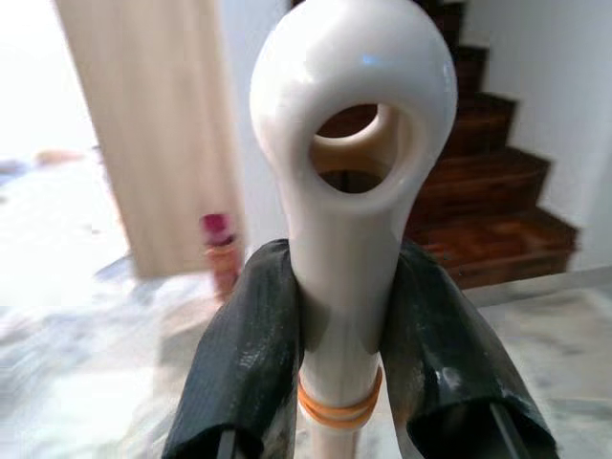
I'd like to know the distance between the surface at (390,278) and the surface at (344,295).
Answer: 1.0 centimeters
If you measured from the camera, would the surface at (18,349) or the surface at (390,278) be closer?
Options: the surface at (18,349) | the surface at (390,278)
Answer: the surface at (390,278)
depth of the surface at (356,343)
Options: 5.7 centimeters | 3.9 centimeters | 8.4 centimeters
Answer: 8.4 centimeters
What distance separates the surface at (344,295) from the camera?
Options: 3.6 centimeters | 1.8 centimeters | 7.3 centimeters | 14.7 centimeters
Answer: 7.3 centimeters
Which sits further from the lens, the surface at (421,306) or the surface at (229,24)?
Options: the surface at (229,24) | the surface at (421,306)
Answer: the surface at (229,24)
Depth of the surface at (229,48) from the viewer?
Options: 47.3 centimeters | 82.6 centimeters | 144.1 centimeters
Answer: 82.6 centimeters
